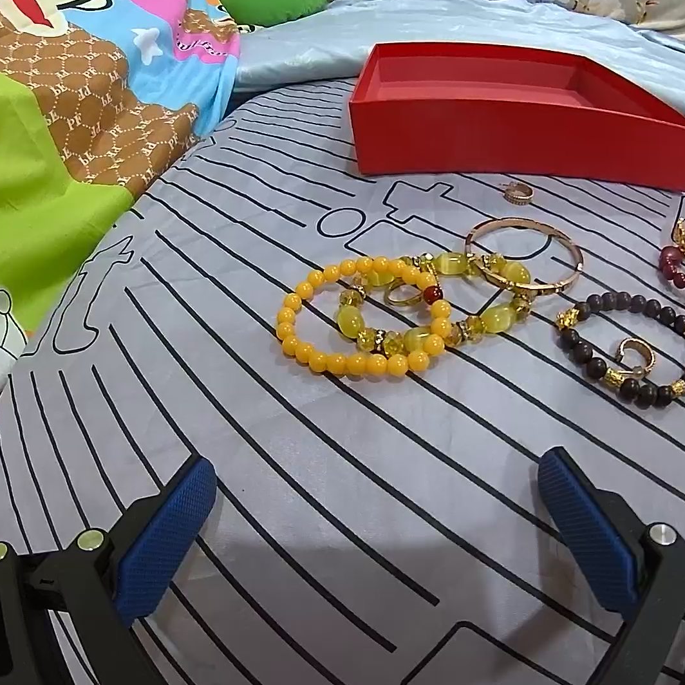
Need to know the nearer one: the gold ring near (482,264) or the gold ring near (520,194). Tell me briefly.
The gold ring near (482,264).

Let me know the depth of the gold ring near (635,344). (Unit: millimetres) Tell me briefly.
I'd estimate 137 mm.

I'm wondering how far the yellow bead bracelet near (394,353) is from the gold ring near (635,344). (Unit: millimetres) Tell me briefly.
Approximately 100 mm.

